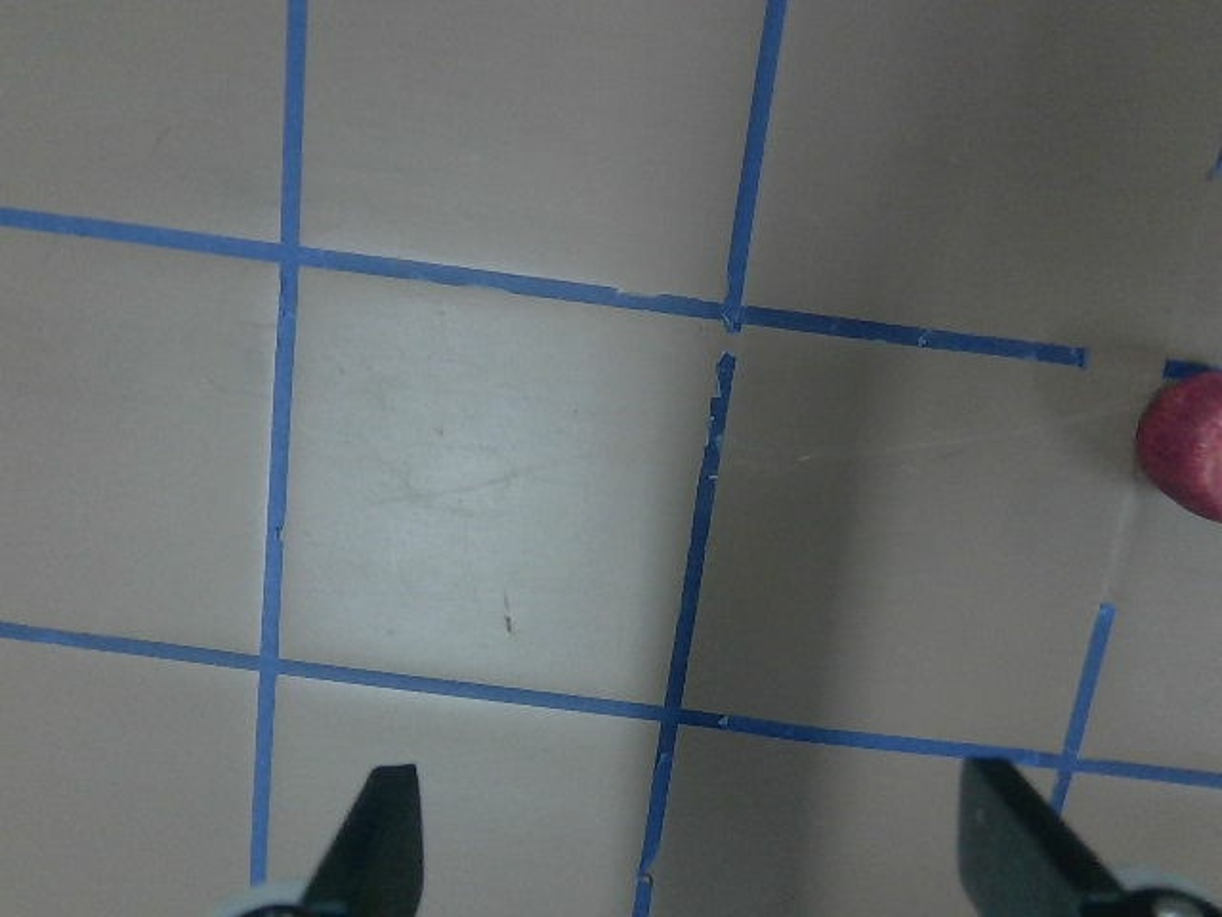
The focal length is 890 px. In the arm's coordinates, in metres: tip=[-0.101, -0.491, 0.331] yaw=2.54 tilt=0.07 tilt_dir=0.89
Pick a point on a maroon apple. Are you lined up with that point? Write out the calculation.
Maroon apple: at (1180, 421)
Where the gripper would land: (645, 456)
Gap right in the image ≈ 0.272 m
Gap up in the image ≈ 0.019 m
Image right, in the arm's axes = (cos(yaw), sin(yaw)) = (cos(2.54), sin(2.54)) = (-0.824, 0.566)
Image up, in the arm's axes = (-sin(yaw), cos(yaw)) = (-0.566, -0.824)
Move = gap right × image right + gap up × image up = 0.272 × (-0.824, 0.566) + 0.019 × (-0.566, -0.824) = (-0.235, 0.138) m
Goal = tip + move = (-0.101, -0.491) + (-0.235, 0.138) = (-0.336, -0.353) m
Length of the move = √((-0.235)² + 0.138²) = 0.273 m
Lined up (within 0.02 m)? 0.273 ≥ 0.02, so no
